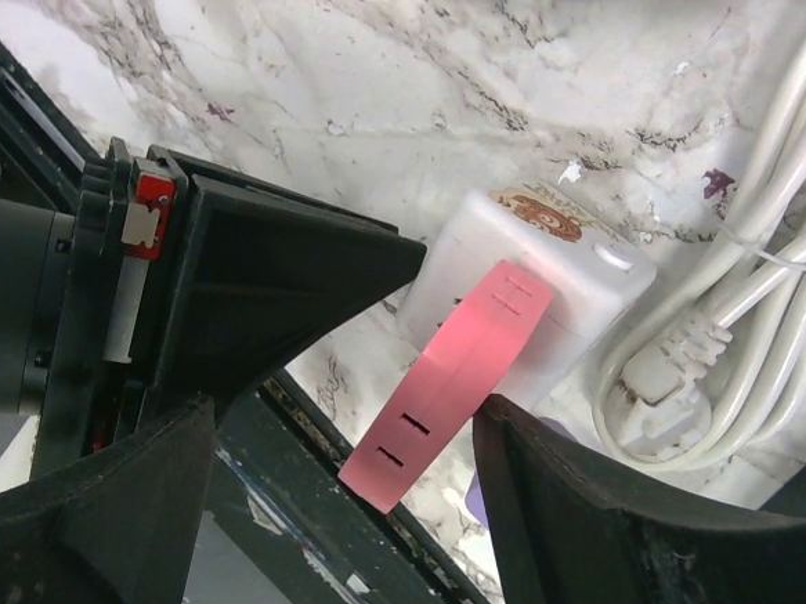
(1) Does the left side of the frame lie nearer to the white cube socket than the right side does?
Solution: no
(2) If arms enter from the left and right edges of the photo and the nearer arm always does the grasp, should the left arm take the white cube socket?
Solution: no
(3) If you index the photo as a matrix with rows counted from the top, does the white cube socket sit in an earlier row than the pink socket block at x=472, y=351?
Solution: yes
